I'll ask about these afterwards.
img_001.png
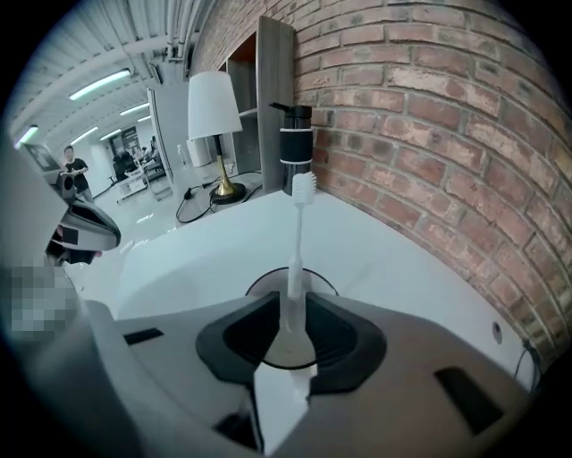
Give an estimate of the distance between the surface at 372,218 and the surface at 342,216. Going straight from the surface at 372,218 to the surface at 342,216 covers 3.4 inches.
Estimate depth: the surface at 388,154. The surface at 388,154 has a depth from the camera of 9.6 inches.
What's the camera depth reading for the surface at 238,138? The scene depth at the surface at 238,138 is 20.8 inches.
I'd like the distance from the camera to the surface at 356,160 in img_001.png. The distance from the camera to the surface at 356,160 in img_001.png comes out to 12.4 inches.
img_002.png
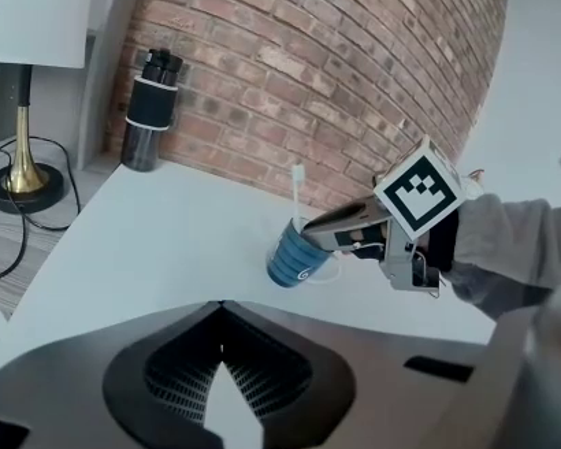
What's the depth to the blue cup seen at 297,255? Along the camera's viewing axis, the blue cup seen at 297,255 is 11.2 inches out.
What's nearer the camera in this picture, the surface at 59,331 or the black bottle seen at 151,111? Weighing the surface at 59,331 against the black bottle seen at 151,111 for camera distance, the nearer is the surface at 59,331.
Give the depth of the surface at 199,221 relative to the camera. The camera sees the surface at 199,221 at a depth of 13.6 inches.
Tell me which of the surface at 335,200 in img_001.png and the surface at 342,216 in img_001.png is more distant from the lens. Between the surface at 335,200 in img_001.png and the surface at 342,216 in img_001.png, the more distant from the lens is the surface at 335,200 in img_001.png.
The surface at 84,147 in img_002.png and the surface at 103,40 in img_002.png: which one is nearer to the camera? Of the surface at 84,147 in img_002.png and the surface at 103,40 in img_002.png, the shallower in depth is the surface at 103,40 in img_002.png.
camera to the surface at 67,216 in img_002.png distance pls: The surface at 67,216 in img_002.png lies at roughly 7.9 inches from the camera.
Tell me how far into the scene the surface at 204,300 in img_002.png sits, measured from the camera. The surface at 204,300 in img_002.png lies at roughly 9.1 inches from the camera.
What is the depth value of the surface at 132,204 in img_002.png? The camera is separated from the surface at 132,204 in img_002.png by 10.9 inches.
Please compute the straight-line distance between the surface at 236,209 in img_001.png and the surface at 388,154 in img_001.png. Taking depth into account, the surface at 236,209 in img_001.png and the surface at 388,154 in img_001.png are 15.8 inches apart.
